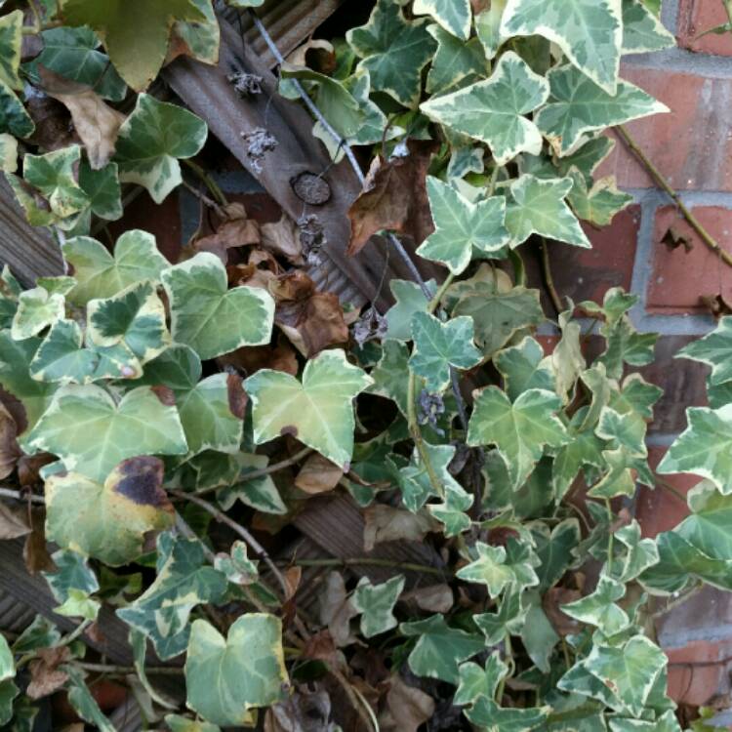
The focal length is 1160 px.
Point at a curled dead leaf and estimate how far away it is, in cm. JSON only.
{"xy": [318, 475], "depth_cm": 65.7}
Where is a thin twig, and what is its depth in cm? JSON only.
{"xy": [264, 470], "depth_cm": 65.7}
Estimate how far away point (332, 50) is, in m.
0.619
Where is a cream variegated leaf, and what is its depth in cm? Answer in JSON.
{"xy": [496, 108], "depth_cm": 59.9}
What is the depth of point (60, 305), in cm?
57.7
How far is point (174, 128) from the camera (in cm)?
61.0
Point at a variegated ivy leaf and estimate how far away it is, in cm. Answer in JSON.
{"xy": [106, 429], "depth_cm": 57.6}
